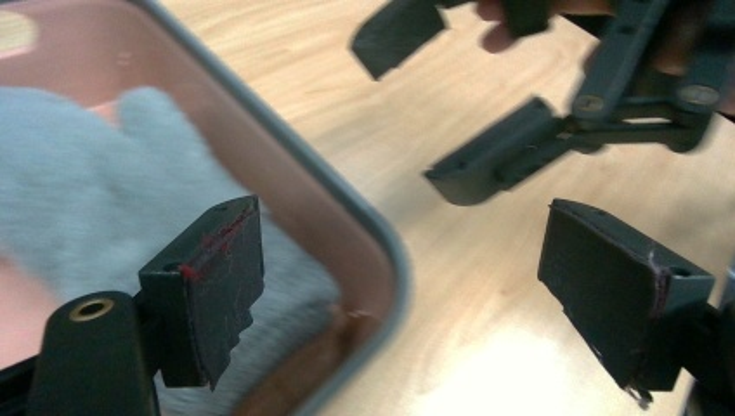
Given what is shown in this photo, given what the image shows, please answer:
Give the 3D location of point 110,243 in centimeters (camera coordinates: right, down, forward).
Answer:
(-11.3, 1.5, 16.4)

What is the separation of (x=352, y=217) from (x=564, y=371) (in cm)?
17.5

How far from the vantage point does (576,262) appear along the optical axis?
0.09m

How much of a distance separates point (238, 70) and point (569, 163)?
1.026ft

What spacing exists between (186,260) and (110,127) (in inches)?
7.08

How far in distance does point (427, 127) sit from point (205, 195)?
0.21 m

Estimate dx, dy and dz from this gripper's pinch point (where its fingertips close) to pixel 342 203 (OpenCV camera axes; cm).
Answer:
(-2.1, -1.0, 5.5)

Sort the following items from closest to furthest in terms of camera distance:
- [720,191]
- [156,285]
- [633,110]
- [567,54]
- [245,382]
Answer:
1. [156,285]
2. [633,110]
3. [245,382]
4. [720,191]
5. [567,54]

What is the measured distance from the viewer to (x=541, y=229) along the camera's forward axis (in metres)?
0.30

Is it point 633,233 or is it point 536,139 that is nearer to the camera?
point 633,233

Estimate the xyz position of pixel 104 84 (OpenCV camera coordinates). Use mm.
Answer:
(-184, -87, 261)

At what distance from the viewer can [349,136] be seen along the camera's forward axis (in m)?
0.31

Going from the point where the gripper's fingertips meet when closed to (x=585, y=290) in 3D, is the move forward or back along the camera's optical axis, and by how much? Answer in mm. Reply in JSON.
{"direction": "back", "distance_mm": 31}

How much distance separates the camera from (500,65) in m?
0.42

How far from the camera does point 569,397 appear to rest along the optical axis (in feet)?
0.74

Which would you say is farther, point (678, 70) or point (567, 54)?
point (567, 54)

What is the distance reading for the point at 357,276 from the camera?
0.616ft

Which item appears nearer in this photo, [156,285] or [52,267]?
[156,285]

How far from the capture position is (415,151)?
0.32 metres

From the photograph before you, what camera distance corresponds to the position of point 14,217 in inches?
6.54

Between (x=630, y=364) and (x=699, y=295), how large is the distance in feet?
0.06

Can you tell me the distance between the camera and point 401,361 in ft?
0.71

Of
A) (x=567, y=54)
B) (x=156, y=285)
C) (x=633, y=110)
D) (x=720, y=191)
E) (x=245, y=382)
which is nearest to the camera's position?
(x=156, y=285)

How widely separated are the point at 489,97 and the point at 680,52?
285mm

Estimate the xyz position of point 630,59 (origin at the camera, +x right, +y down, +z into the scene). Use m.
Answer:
(0.074, -0.042, 0.105)

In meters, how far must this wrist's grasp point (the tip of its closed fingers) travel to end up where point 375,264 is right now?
0.06

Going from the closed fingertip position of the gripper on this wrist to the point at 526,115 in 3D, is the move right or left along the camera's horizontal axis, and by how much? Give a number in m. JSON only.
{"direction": "right", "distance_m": 0.037}
